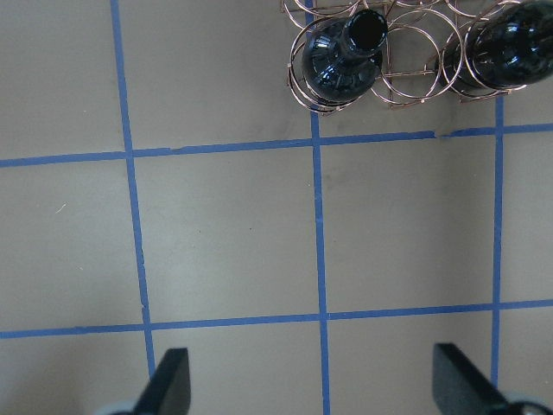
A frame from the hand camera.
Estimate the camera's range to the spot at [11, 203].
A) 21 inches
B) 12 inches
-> A
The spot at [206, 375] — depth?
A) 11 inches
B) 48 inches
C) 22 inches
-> C
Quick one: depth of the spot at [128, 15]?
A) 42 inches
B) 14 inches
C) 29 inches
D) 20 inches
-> D
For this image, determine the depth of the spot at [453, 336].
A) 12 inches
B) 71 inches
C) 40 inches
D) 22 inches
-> D
